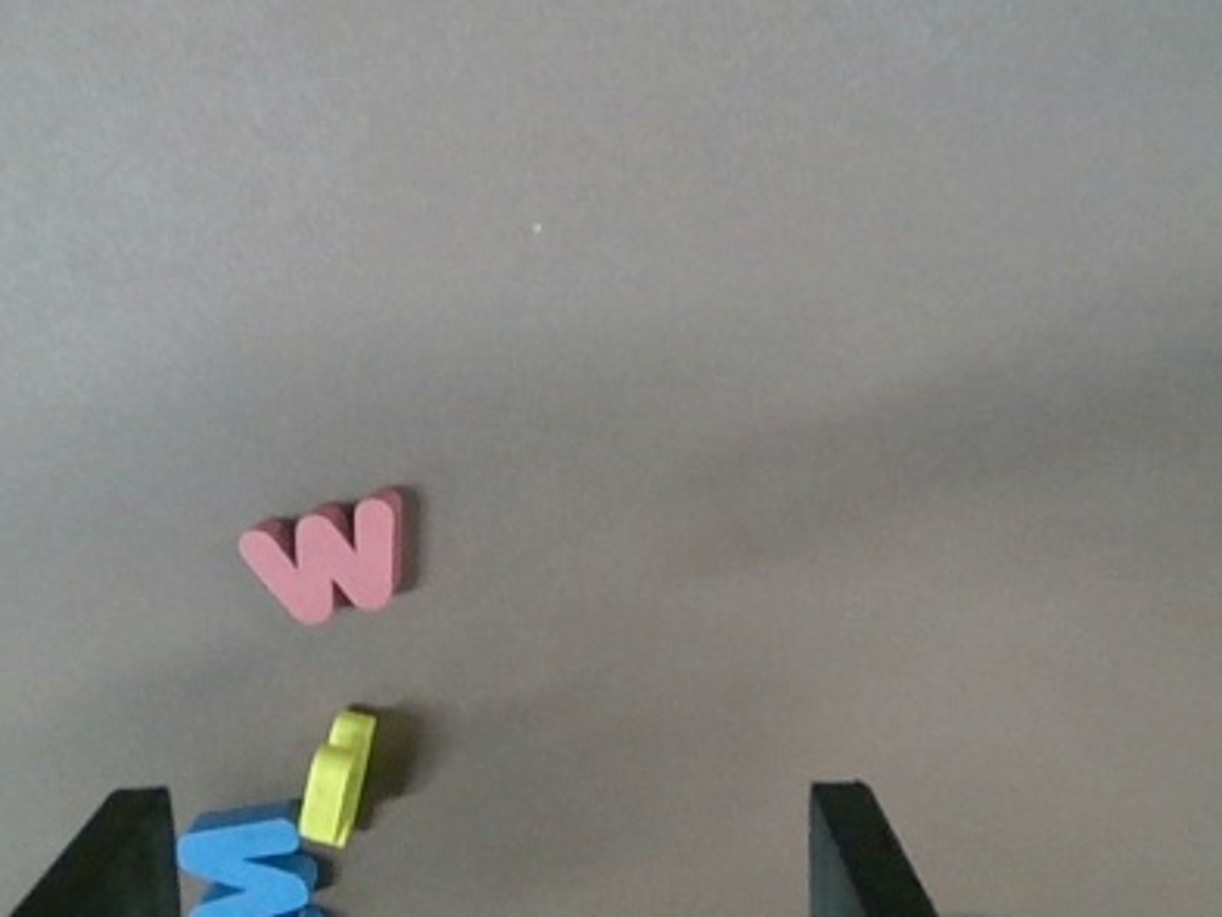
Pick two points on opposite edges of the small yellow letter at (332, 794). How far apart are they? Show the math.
Physical span: about 2.9 cm
Endpoints: (320, 843), (353, 710)
Span in pixels = sqrt((353 - 320)^2 + (843 - 710)^2) = 137 px
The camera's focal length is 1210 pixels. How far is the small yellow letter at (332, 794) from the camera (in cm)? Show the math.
Depth = focal length * physical span / span in pixels = 1210 * 2.9 / 137 = 25.6 cm
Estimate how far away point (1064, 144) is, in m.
0.227
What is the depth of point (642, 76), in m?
0.234
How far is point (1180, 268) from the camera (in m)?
0.230
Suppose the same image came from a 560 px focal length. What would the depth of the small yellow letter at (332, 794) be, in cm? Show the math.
Depth = focal length * physical span / span in pixels = 560 * 2.9 / 137 = 11.9 cm
